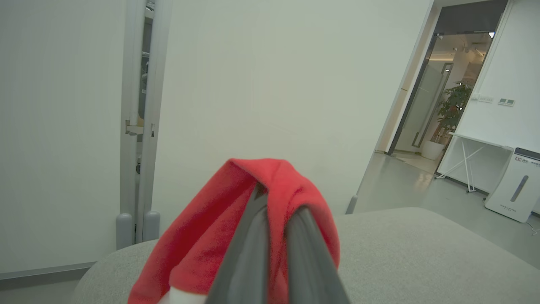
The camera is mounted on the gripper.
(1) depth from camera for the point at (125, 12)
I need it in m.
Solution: 0.422m
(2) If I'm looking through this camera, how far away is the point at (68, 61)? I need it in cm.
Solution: 40.7cm
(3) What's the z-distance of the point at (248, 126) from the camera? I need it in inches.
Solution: 25.6in
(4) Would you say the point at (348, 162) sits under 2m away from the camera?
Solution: Yes
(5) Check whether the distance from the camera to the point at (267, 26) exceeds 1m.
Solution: No
